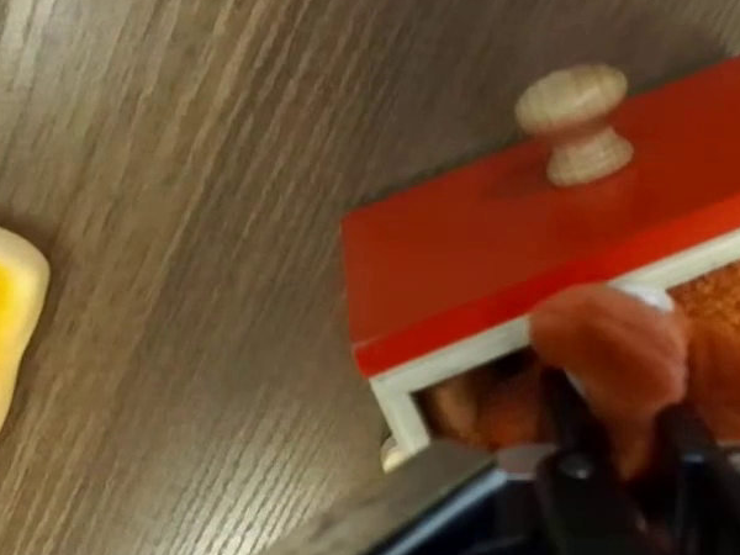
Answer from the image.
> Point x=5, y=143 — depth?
Approximately 22.9 cm.
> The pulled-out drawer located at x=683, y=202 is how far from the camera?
Approximately 15.5 cm.
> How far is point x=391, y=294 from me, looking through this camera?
Approximately 17.3 cm.
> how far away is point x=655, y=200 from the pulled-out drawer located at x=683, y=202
Approximately 0.7 cm.
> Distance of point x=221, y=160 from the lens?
Approximately 23.4 cm.
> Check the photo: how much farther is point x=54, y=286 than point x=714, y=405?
Approximately 9.6 cm.
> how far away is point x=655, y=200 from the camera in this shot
Approximately 16.2 cm.
